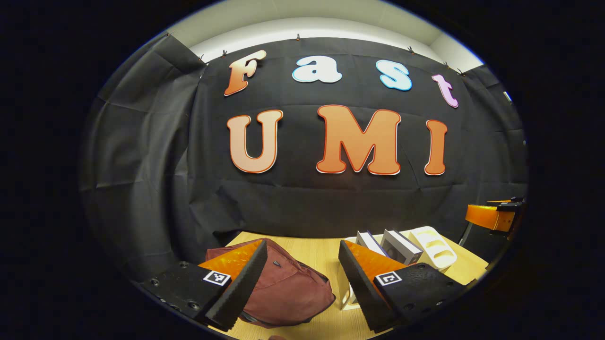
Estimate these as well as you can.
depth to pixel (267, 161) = 0.644 metres
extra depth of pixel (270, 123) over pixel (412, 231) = 0.204 metres
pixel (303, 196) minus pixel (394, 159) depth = 0.130 metres
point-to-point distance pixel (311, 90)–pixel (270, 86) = 0.201 metres
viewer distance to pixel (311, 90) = 0.554 metres
